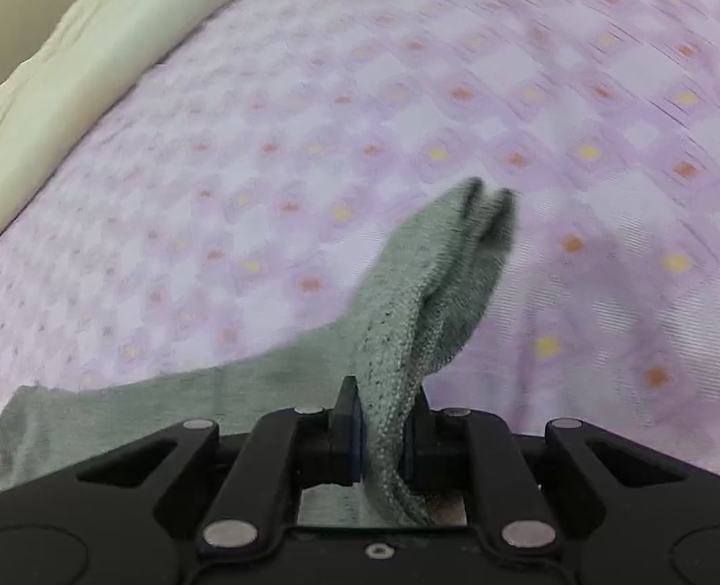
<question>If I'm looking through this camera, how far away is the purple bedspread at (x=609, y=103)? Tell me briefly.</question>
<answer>Depth: 0.291 meters.</answer>
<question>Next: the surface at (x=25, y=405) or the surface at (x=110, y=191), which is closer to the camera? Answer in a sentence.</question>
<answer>I'd say the surface at (x=25, y=405).</answer>
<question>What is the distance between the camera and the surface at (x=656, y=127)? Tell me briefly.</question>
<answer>Roughly 0.266 meters.</answer>
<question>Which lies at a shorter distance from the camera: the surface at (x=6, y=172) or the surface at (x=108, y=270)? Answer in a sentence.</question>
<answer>The surface at (x=108, y=270) is closest.</answer>
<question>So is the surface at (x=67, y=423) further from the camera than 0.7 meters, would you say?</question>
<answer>no</answer>
